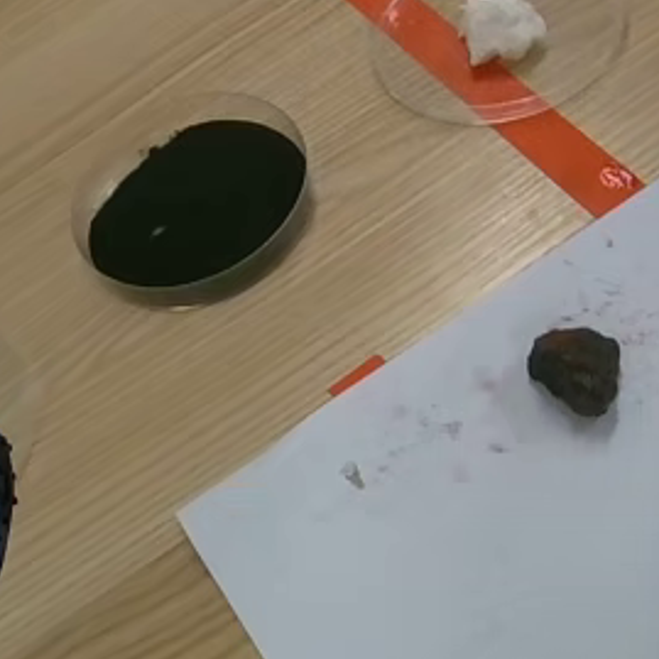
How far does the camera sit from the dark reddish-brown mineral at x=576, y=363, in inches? 10.6
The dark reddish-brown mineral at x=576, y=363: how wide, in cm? 2.6
